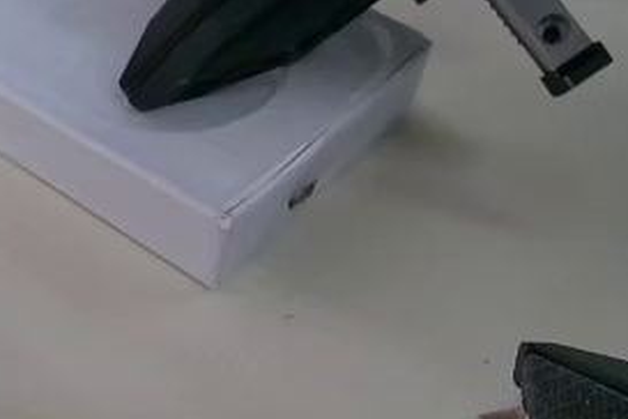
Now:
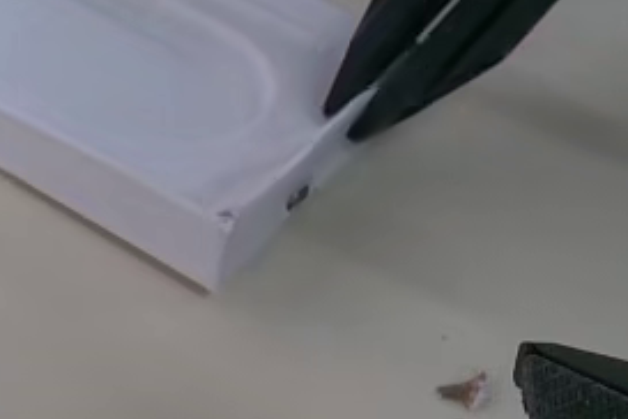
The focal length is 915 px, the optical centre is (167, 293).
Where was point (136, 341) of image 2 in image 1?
[146, 341]
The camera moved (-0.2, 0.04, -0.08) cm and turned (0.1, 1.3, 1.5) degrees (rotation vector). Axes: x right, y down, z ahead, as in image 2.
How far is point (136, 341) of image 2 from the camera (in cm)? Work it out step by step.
Same point in image 1: (146, 341)
Lens distortion: small
Without the rotation = (146, 341) rotated by (-0.1, -1.3, -1.5) degrees = (126, 343)
Shift in x = 126 - 136 = -10 px
Pixels from centre = 126 - 167 = -41 px
Depth = (focal length * move right - pixels from centre * move ahead) / shift = (915 * (-0.2) - (-41) * (-0.08)) / (-10) = (-183 - 3.28) / (-10) = -186.28 / (-10) = 18.6 cm
